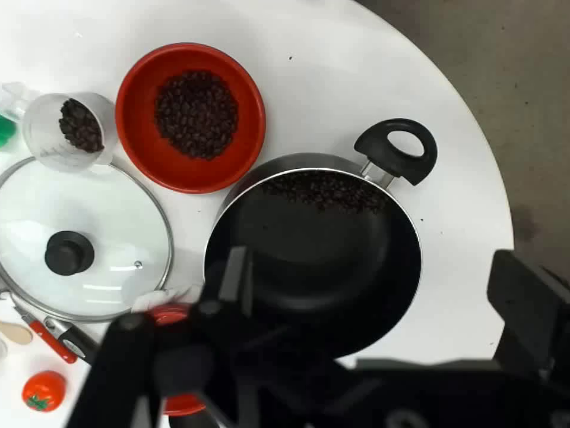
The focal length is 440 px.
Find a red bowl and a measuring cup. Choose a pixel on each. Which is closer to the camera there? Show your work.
Red bowl: pixel (182, 174), depth ≈ 47.4 cm
Measuring cup: pixel (41, 136), depth ≈ 52.5 cm
Compare the depths: 47.4 < 52.5
Closer: red bowl
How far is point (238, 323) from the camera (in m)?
0.110
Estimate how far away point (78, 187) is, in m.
0.551
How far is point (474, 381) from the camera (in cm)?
9.3
